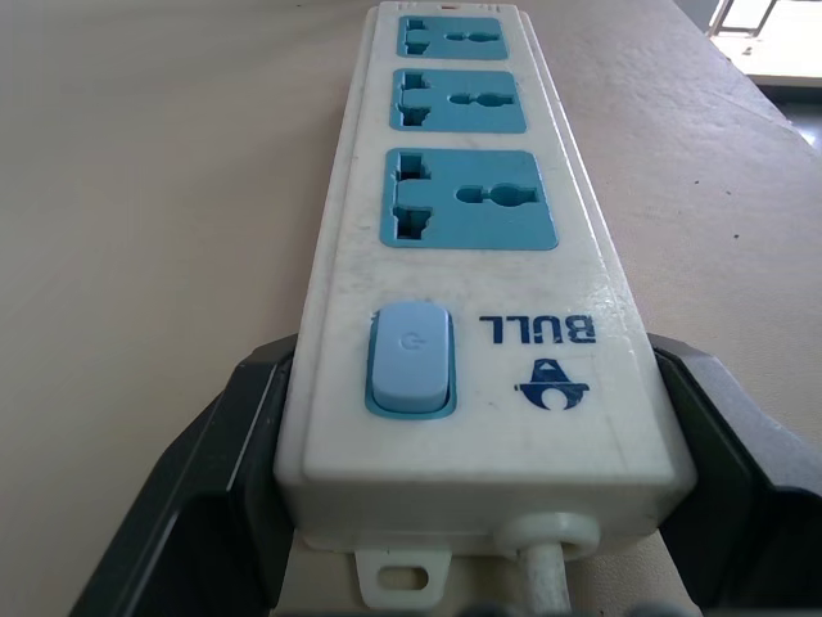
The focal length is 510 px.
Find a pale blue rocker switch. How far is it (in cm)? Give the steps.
Position in the image: (411, 357)
Edge pixels: (367, 359), (455, 359)
Size in the image = 455 - 367 = 88 px
Physical size ≈ 1.3 cm
Distance from the camera = focal length · physical size / size in the image = 510 · 1.3 / 88 = 7.5 cm
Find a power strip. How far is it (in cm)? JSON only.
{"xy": [478, 283], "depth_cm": 8.7}
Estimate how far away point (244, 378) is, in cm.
7.6
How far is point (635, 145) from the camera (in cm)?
18.8
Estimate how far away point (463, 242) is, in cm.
9.4
